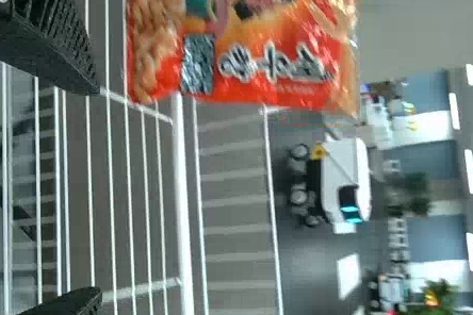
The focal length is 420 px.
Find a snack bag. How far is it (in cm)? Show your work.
Pixel: (247, 20)
Edge pixels: (128, 21), (354, 25)
Apparent span = √((354 - 128)² + (25 - 21)²) = 226 px
Actual span ≈ 20.3 cm
Depth = focal length × actual span / apparent span = 420 × 20.3 / 226 = 37.7 cm
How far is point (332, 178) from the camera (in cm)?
374.9
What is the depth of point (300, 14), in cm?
34.4
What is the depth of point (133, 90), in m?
0.388
